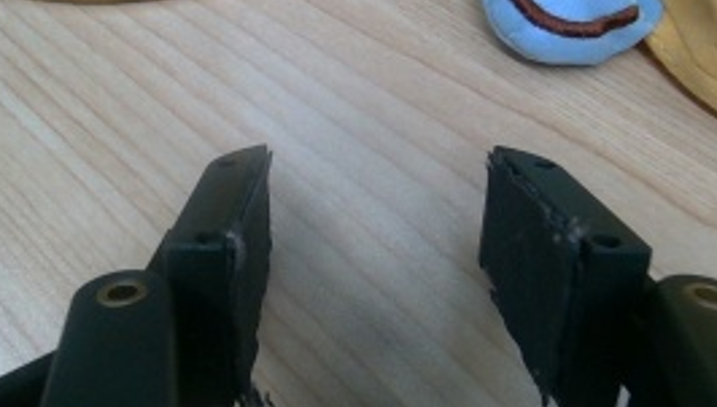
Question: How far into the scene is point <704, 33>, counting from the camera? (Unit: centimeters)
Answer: 12.5

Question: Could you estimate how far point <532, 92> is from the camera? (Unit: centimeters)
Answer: 13.2

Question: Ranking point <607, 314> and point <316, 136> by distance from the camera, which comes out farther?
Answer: point <316, 136>

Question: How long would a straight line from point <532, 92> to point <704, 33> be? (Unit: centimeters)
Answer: 3.6

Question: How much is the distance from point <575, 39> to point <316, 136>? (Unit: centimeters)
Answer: 5.9

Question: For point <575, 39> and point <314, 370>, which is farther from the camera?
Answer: point <575, 39>

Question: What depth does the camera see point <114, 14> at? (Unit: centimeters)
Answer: 13.5

